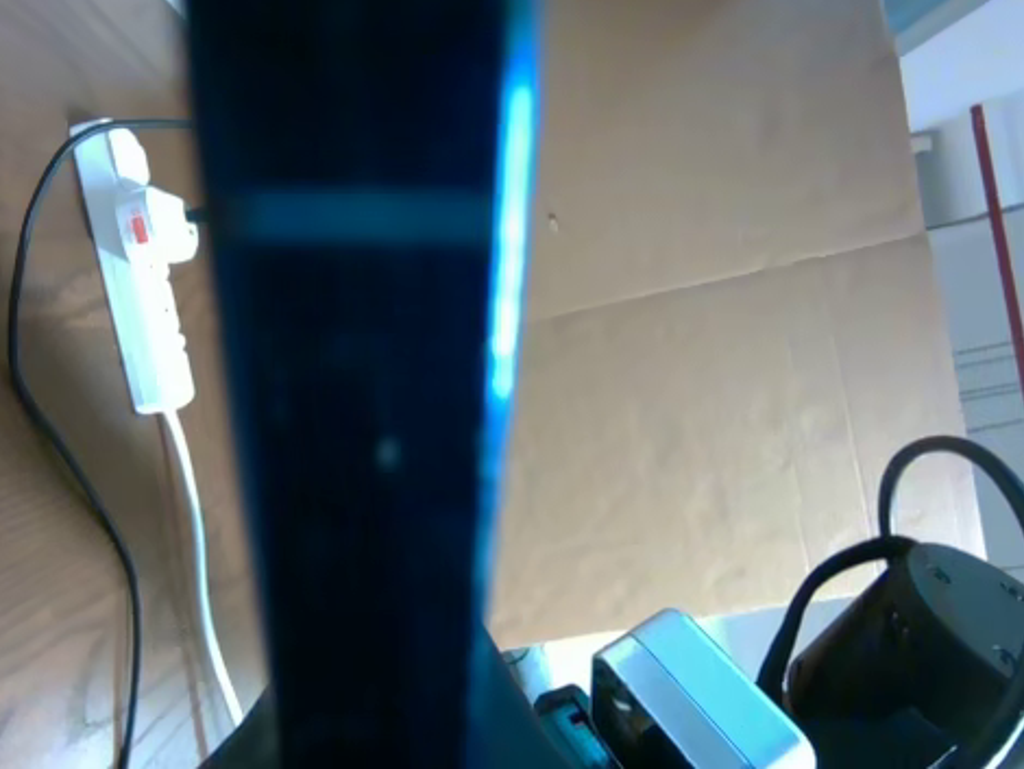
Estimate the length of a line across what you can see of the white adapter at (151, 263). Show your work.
True size ≈ 19.6 cm
Edge pixels: (119, 130), (185, 403)
Apparent size = sqrt((185 - 119)^2 + (403 - 130)^2) = 281 px
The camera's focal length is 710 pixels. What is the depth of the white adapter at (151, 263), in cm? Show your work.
Depth = focal length * true size / apparent size = 710 * 19.6 / 281 = 49.5 cm
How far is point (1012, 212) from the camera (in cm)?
252.7
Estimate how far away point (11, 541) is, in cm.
34.6
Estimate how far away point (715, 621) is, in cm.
86.6
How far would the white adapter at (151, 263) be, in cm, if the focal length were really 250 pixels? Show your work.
Depth = focal length * true size / apparent size = 250 * 19.6 / 281 = 17.4 cm
